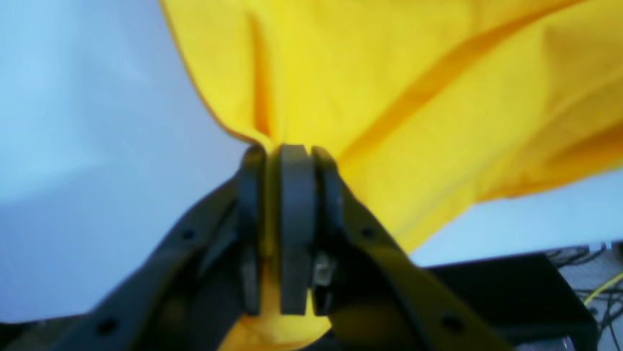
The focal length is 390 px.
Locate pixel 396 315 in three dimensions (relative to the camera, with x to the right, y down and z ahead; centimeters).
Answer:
(1.5, 2.5, 6.9)

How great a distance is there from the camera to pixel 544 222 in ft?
0.584

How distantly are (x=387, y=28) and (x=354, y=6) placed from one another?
0.015 m

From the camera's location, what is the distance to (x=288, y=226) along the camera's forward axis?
0.303 ft

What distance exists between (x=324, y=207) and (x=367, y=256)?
20 millimetres

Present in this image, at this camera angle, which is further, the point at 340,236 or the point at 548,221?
the point at 548,221

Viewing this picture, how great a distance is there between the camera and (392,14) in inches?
6.26

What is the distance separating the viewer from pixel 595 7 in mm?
153

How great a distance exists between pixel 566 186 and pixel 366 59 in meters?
0.099

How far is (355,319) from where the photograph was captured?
3.37 inches

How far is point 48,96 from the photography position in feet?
0.695

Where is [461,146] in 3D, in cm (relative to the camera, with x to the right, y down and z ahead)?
(6.0, -1.2, 16.4)

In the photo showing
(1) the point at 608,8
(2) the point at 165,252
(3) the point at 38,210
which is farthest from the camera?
(3) the point at 38,210

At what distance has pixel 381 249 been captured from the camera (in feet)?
0.267

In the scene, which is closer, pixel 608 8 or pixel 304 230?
pixel 304 230

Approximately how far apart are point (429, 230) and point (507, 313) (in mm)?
439

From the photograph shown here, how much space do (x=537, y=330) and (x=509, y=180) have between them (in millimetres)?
435

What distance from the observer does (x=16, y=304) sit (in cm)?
27.1

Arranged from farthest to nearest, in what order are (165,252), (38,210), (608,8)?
(38,210) → (608,8) → (165,252)

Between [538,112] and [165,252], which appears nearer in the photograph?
[165,252]

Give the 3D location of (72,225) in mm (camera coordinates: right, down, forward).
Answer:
(-153, 32, 239)

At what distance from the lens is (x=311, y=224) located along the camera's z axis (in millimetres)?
93

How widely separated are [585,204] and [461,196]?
0.050m
